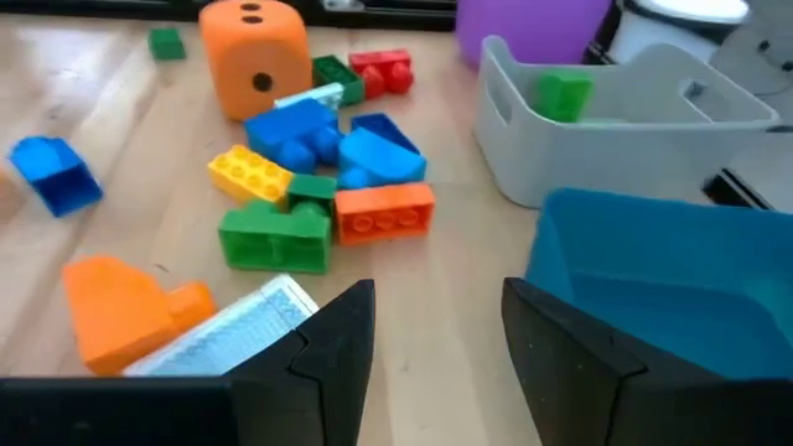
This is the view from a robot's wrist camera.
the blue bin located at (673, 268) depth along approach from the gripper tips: 142 mm
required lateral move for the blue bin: right
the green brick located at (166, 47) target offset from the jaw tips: left 255 mm / up 84 mm / forward 360 mm
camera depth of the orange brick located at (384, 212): 266 mm
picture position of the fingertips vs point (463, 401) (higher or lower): higher
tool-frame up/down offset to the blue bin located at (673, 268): down 64 mm
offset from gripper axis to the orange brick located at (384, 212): left 20 mm / down 30 mm
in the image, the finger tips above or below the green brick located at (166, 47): below
